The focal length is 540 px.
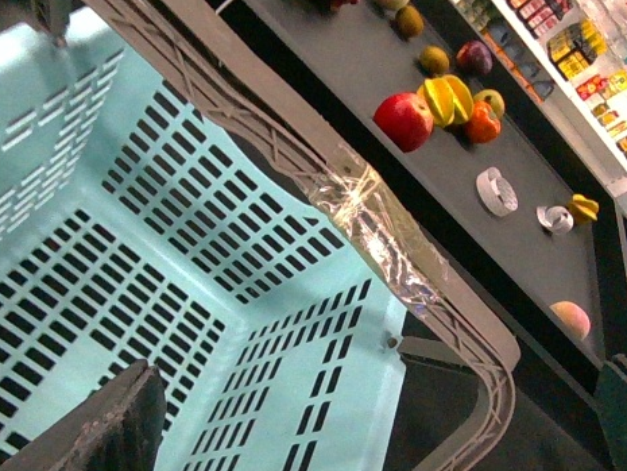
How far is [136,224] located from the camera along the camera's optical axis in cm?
50.2

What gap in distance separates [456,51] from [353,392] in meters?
1.207

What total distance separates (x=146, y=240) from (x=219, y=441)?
0.201 metres

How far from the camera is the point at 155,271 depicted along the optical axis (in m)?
0.500

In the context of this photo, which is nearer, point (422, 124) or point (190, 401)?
point (190, 401)

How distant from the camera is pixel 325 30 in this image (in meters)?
0.990

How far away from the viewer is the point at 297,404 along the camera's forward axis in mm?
377

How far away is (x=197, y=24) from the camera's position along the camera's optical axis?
0.188 m

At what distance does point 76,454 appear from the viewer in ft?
0.235

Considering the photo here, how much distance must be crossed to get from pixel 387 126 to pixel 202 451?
64.8cm

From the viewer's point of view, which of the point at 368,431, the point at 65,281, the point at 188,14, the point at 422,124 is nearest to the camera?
the point at 188,14

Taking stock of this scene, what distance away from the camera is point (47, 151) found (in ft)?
1.238

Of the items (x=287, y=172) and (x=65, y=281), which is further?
(x=65, y=281)

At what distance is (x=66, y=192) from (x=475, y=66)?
109.7cm

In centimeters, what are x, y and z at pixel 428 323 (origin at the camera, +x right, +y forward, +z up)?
(4.8, 22.3, -3.7)

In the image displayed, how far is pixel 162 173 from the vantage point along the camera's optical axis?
1.523ft

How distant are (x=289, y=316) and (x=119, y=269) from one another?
15.7 centimetres

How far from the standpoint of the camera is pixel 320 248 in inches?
18.57

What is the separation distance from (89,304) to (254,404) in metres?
0.160

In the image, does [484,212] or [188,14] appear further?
[484,212]

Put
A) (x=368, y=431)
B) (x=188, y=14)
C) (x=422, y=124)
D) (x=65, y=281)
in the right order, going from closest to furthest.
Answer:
1. (x=188, y=14)
2. (x=368, y=431)
3. (x=65, y=281)
4. (x=422, y=124)

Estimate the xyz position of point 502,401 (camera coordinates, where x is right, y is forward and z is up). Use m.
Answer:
(0.088, 0.244, -0.077)

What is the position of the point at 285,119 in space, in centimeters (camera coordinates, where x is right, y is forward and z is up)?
(-1.0, 19.4, 4.1)
